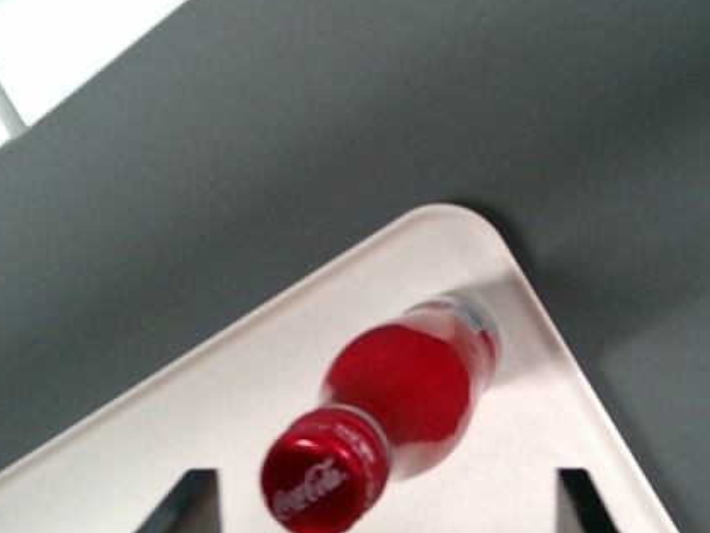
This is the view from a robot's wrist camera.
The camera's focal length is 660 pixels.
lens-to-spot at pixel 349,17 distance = 338 millimetres
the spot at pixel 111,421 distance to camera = 387 millimetres
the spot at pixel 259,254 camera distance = 359 millimetres
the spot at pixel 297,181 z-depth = 352 millimetres
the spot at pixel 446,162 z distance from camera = 327 millimetres
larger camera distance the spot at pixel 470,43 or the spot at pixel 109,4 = The spot at pixel 109,4
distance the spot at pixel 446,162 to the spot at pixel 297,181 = 80 millimetres
